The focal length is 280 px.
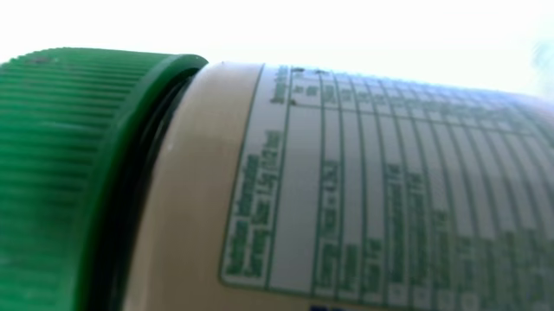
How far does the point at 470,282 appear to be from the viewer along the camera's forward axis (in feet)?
0.168

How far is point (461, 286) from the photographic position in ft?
0.167
